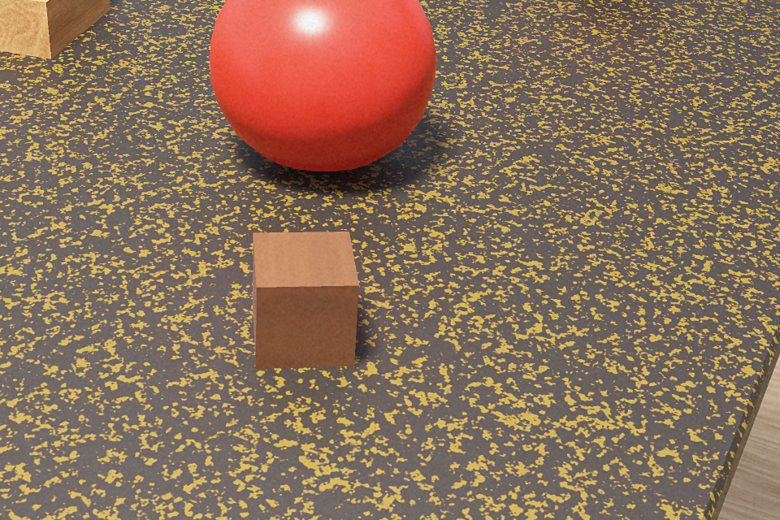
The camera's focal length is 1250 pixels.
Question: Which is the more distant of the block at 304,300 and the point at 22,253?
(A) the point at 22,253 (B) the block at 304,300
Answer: (A)

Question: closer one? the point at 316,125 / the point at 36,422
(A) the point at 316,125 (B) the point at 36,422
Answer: (B)

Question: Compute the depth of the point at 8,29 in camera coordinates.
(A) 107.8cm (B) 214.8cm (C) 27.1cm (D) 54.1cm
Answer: (D)

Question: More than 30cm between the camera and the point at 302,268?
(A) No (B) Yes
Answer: (B)

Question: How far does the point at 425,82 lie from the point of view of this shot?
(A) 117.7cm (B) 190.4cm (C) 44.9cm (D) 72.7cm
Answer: (C)

